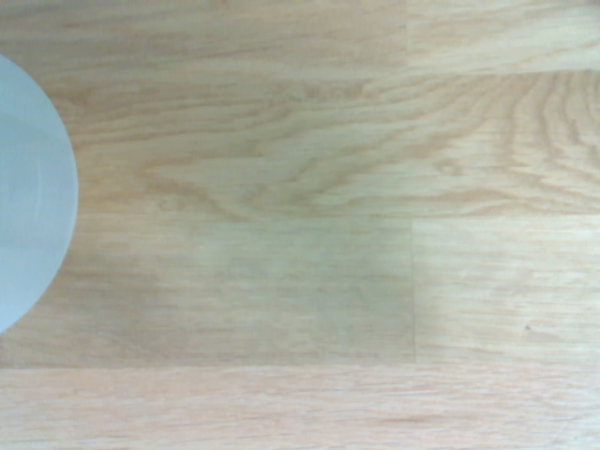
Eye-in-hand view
The depth of pixel column 52, row 430 is 204 mm.
In camera coordinates, pixel column 102, row 84 has a depth of 209 mm.
As far as I can tell, pixel column 389, row 374 is 201 mm from the camera.
distance from pixel column 551, row 206 to pixel column 318, row 318 is roughly 91 mm
Pixel column 389, row 374 lies at a distance from pixel column 52, row 430 of about 122 mm.
Pixel column 306, row 430 lies at roughly 201 mm from the camera.
